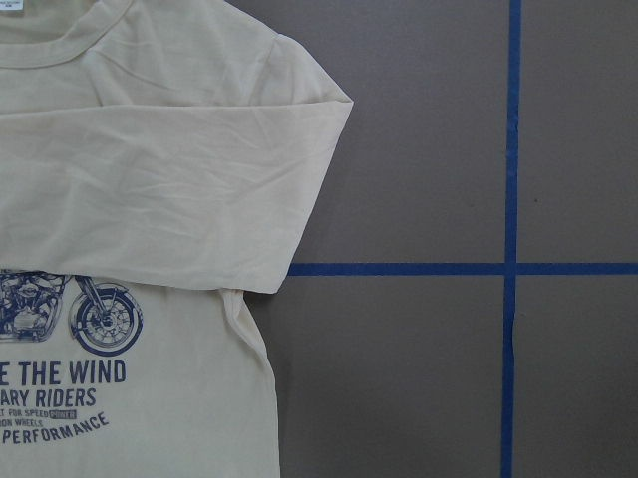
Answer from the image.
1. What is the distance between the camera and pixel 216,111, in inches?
Its depth is about 13.6 in.
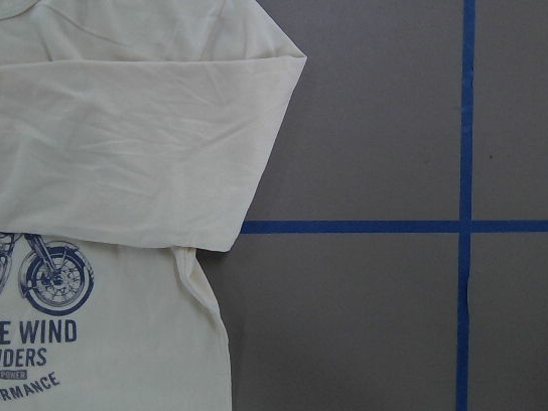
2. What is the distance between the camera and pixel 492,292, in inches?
Its depth is about 15.1 in.
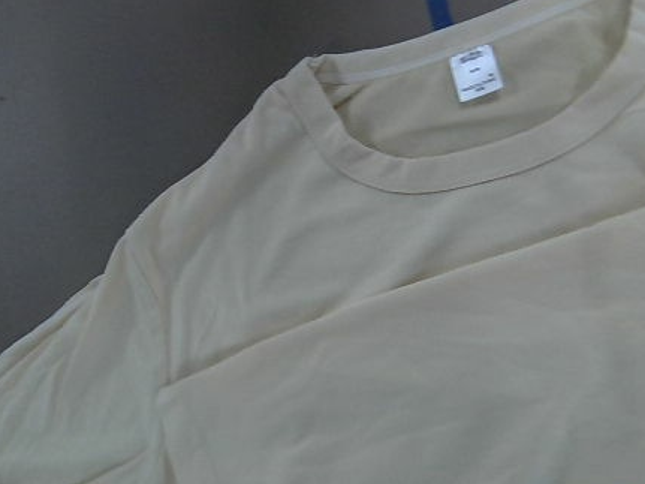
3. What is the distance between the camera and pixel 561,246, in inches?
Its depth is about 12.4 in.
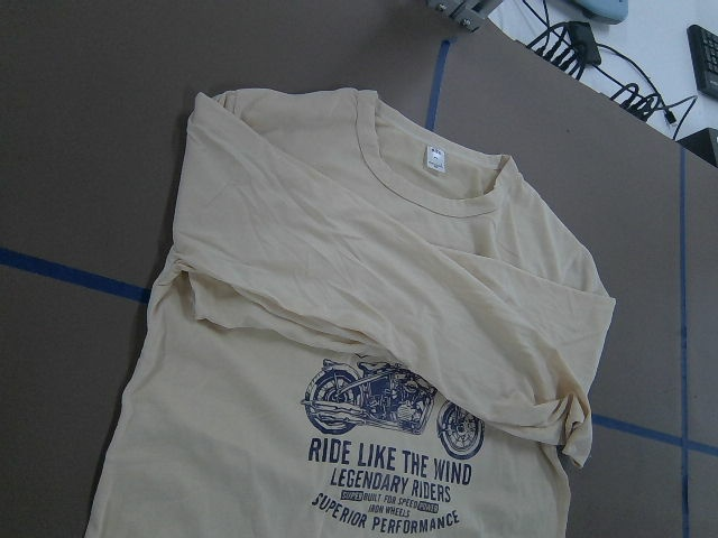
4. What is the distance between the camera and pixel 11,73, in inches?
Its depth is about 13.8 in.
